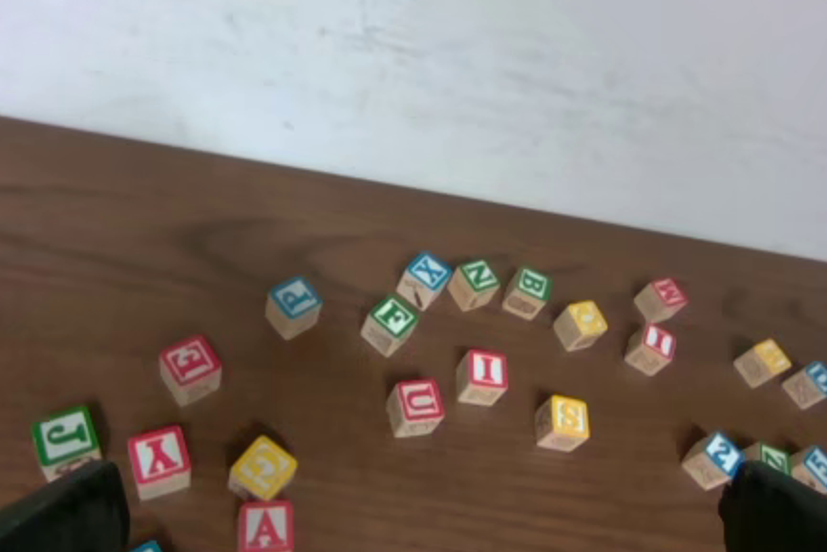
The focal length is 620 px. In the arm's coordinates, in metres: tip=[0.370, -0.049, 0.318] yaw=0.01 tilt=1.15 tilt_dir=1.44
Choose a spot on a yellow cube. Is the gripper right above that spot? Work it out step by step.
Yellow cube: at (266, 467)
Where the gripper would land: below the picture
Error right in the picture: about -0.004 m
Error up in the picture: about 0.113 m
Picture right, in the arm's axes = (cos(yaw), sin(yaw)) = (cos(0.01), sin(0.01)) = (1.000, 0.010)
Picture up, in the arm's axes = (-sin(yaw), cos(yaw)) = (-0.010, 1.000)
Move = error right * picture right + error up * picture up = -0.004 * (1.000, 0.010) + 0.113 * (-0.010, 1.000) = (-0.005, 0.113) m
Goal = tip + move = (0.370, -0.049) + (-0.005, 0.113) = (0.365, 0.064) m
Length of the move = sqrt((-0.005)^2 + 0.113^2) = 0.113 m
Lined up (within 0.02 m)? 0.113 >= 0.02, so no
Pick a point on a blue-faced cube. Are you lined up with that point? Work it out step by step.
Blue-faced cube: at (295, 304)
Where the gripper would land: below the picture
Error right in the picture: about -0.004 m
Error up in the picture: about 0.234 m
Picture right, in the arm's axes = (cos(yaw), sin(yaw)) = (cos(0.01), sin(0.01)) = (1.000, 0.010)
Picture up, in the arm's axes = (-sin(yaw), cos(yaw)) = (-0.010, 1.000)
Move = error right * picture right + error up * picture up = -0.004 * (1.000, 0.010) + 0.234 * (-0.010, 1.000) = (-0.006, 0.234) m
Goal = tip + move = (0.370, -0.049) + (-0.006, 0.234) = (0.364, 0.185) m
Length of the move = sqrt((-0.006)^2 + 0.234^2) = 0.234 m
Lined up (within 0.02 m)? 0.234 >= 0.02, so no
